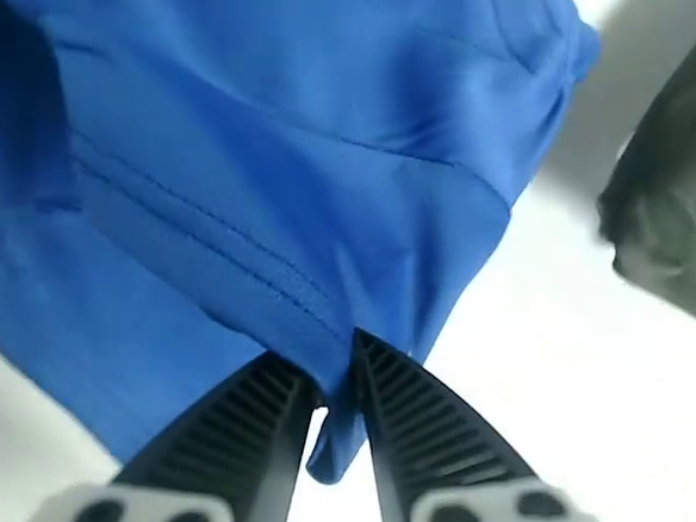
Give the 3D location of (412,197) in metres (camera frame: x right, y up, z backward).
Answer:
(0.024, 0.023, -0.194)

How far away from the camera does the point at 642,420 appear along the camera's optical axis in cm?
23.3

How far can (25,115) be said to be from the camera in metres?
0.179

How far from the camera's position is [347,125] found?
0.640 feet

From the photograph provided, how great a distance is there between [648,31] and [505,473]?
20.0 centimetres

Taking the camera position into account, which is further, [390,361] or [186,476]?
[390,361]

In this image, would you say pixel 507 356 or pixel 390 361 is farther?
pixel 507 356

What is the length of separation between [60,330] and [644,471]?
246mm

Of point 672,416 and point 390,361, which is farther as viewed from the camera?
point 672,416

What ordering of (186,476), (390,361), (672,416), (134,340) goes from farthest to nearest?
(672,416) > (134,340) > (390,361) > (186,476)

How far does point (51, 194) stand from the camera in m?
0.183

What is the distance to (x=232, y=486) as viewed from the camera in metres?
0.083

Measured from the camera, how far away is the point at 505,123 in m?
0.194

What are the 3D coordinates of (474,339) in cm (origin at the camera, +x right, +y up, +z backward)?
(5.2, -3.2, -21.7)

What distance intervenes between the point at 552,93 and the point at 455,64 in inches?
1.49

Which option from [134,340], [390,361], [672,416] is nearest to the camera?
[390,361]

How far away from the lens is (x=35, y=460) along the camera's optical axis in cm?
20.0

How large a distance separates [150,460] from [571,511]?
0.210 feet

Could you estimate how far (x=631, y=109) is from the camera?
0.212 metres

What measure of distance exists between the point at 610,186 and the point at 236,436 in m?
0.141

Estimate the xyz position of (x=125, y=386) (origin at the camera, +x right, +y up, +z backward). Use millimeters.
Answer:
(-77, -44, -191)

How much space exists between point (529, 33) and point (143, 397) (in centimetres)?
18.9

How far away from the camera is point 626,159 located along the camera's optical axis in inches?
6.77
